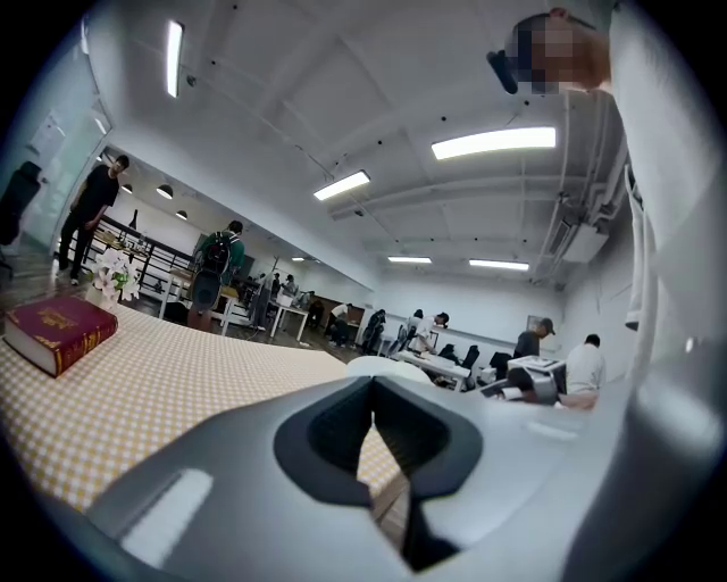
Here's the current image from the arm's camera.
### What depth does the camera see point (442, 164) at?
roughly 209.2cm

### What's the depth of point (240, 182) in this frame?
roughly 255.1cm

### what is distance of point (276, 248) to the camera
roughly 547.8cm

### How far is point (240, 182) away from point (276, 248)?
roughly 307.1cm

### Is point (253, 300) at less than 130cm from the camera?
no

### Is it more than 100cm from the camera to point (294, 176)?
yes

